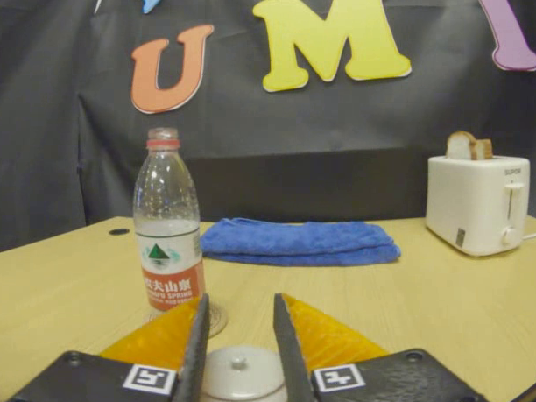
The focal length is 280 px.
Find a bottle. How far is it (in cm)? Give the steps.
Pixel: (167, 213)
Edges: (134, 222), (199, 215)
Span in the image = √((199 - 134)² + (222 - 215)²) = 65 px
Actual span ≈ 6.3 cm
Depth = focal length · actual span / span in the image = 280 · 6.3 / 65 = 27.1 cm
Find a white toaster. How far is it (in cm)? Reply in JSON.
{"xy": [475, 186], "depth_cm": 30.5}
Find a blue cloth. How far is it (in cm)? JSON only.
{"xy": [253, 242], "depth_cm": 46.4}
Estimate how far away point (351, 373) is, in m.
0.06
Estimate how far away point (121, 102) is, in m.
0.81
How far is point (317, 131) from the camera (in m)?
0.59
